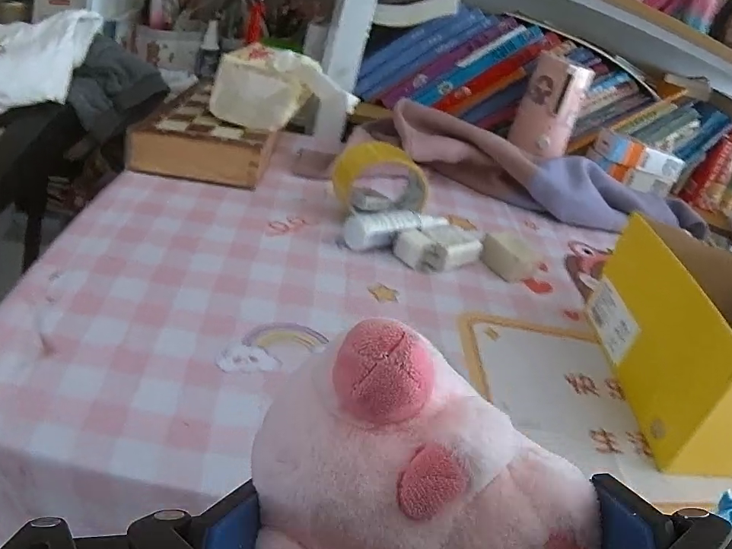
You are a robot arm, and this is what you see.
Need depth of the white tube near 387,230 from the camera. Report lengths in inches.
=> 20.4
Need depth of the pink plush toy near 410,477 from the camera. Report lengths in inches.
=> 4.5
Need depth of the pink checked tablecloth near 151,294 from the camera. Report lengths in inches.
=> 15.3
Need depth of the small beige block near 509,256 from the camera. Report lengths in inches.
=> 21.7
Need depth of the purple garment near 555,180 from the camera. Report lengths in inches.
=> 27.6
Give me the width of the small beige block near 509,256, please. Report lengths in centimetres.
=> 6.2
